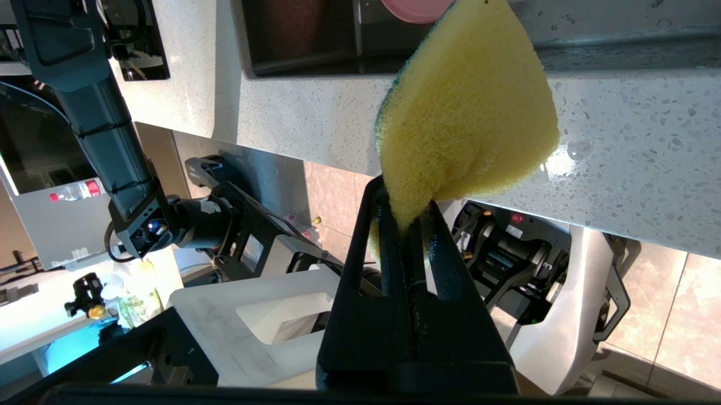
### Is the point at (316, 204) nearer the camera than the point at (672, 343), or is it the reverse? Reply in plain English.
That's the point at (672, 343).

### Depth of the point at (154, 288) from the viewer? Reply in plain English.
Depth: 150.6 cm.

### What's the as-the-crow-flies distance from the point at (302, 366) to the point at (154, 288)? Reply in plain English.
That's roughly 143.4 cm.

### Find the distance between the point at (302, 366) and the camera. Reply in plain English.
Depth: 33.9 cm.

### how far away is the point at (127, 122) from the camera in this shot
Reply in plain English.
48.3 cm or so.

### How far away from the viewer does the point at (353, 134) sit? Reply in plain English.
That's 39.4 cm.

### Judging from the image, how far is the point at (41, 199) from the point at (316, 204)? Reply in plain English.
That's roughly 119.9 cm.

